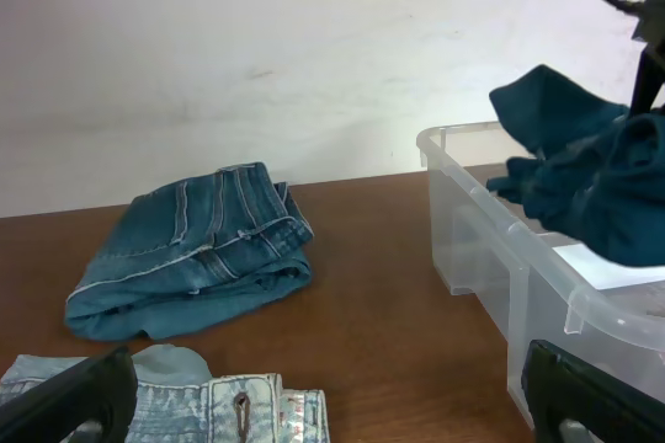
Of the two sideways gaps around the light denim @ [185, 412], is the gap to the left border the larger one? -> No.
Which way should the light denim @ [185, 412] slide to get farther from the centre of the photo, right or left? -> Left.
